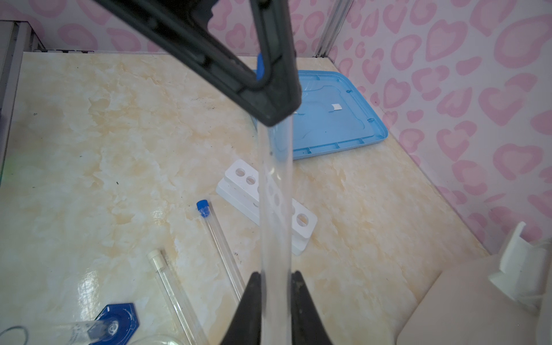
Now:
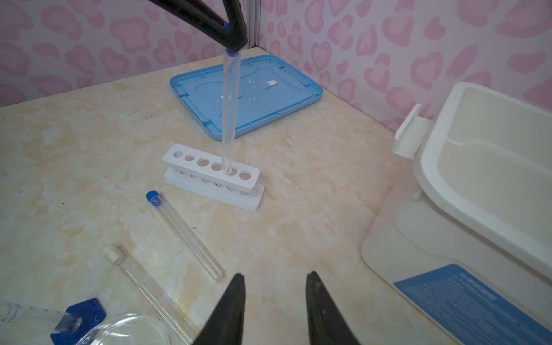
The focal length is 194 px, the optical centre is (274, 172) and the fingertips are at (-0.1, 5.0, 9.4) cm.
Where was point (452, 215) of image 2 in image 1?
out of view
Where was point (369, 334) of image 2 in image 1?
out of view
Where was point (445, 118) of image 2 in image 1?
out of view
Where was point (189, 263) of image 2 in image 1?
[225, 293]
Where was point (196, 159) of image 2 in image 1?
[256, 184]
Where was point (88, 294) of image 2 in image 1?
[126, 296]
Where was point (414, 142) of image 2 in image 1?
[513, 272]
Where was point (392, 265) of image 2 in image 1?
out of view
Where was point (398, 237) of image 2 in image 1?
out of view
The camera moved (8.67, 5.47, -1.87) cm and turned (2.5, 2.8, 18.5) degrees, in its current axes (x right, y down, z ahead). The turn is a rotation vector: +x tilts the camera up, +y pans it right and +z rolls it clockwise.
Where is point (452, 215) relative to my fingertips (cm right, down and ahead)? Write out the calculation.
Same point in image 1: out of view, so can't triangulate
Depth by eye ≈ 13.1 cm
Right of the camera ≈ 12.1 cm
Down from the camera ≈ 2.7 cm
From the fingertips = (right, down, depth) − fingertips = (12.1, 2.7, 13.1) − (-0.1, 5.0, 9.4) = (12.2, -2.3, 3.7) cm
Between the fingers? no
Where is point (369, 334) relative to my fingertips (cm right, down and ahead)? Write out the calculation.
Same point in image 1: out of view, so can't triangulate
Depth by eye ≈ 22.5 cm
Right of the camera ≈ 11.1 cm
Down from the camera ≈ 17.7 cm
From the fingertips = (right, down, depth) − fingertips = (11.1, 17.7, 22.5) − (-0.1, 5.0, 9.4) = (11.2, 12.7, 13.1) cm
Between the fingers? no
